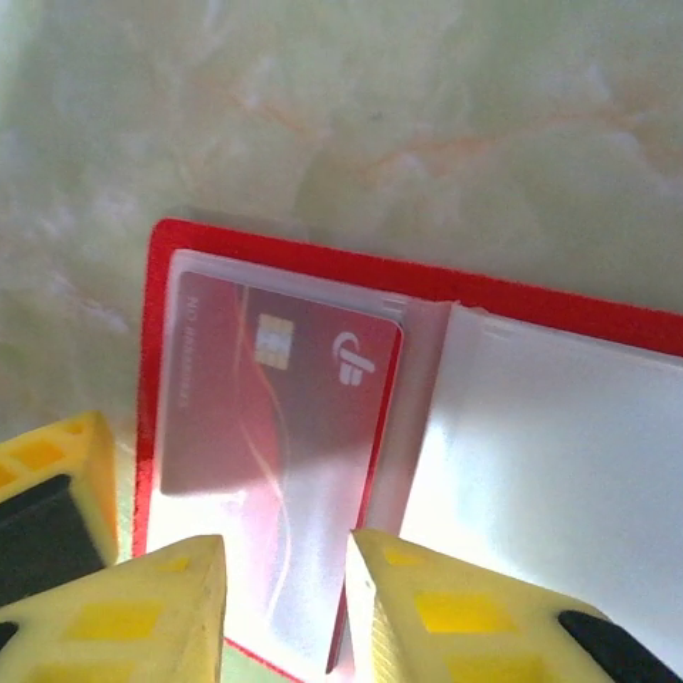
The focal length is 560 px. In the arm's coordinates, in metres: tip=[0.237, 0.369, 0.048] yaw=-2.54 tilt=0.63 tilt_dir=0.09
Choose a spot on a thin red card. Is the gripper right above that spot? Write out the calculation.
Thin red card: at (272, 413)
Spot straight below the gripper: (355, 500)
Offset right in the image ~ -0.019 m
Offset up in the image ~ 0.017 m
Image right, in the arm's axes = (cos(yaw), sin(yaw)) = (cos(-2.54), sin(-2.54)) = (-0.824, -0.566)
Image up, in the arm's axes = (-sin(yaw), cos(yaw)) = (0.566, -0.824)
Move = offset right * image right + offset up * image up = -0.019 * (-0.824, -0.566) + 0.017 * (0.566, -0.824) = (0.025, -0.003) m
New position = tip + move = (0.237, 0.369) + (0.025, -0.003) = (0.262, 0.366) m
Distance to move = sqrt(0.025**2 + (-0.003)**2) = 0.025 m
Lined up (within 0.02 m)? 0.025 >= 0.02, so no
